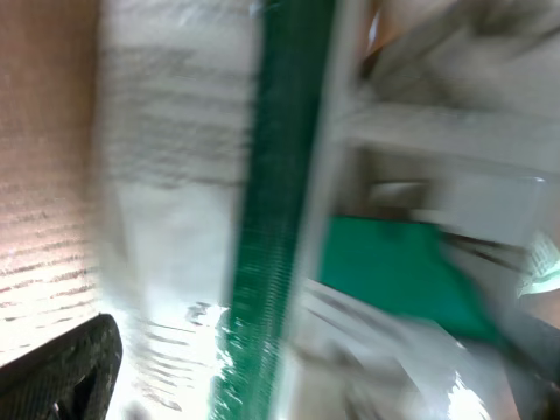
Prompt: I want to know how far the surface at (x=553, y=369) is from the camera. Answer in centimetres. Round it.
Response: The surface at (x=553, y=369) sits about 7 centimetres away.

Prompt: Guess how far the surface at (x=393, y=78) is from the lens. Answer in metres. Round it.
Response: Close to 0.15 metres.

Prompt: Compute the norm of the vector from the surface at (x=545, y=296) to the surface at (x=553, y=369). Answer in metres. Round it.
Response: Around 0.17 metres.

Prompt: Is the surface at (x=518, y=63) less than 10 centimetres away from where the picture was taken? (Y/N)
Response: N

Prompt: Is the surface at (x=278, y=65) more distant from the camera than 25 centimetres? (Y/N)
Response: N

